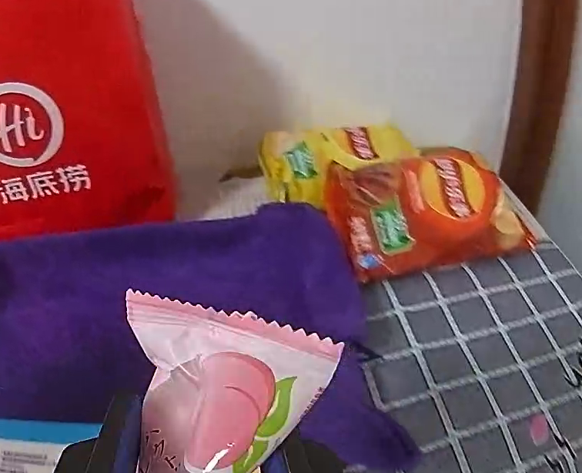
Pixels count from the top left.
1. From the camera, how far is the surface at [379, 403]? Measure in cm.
32.1 cm
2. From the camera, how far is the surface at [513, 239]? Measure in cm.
41.9 cm
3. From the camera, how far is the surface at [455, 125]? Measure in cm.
60.8 cm
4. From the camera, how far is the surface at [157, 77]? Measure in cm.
47.8 cm
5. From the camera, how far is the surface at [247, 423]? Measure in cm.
9.6 cm
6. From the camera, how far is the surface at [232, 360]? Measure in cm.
10.2 cm
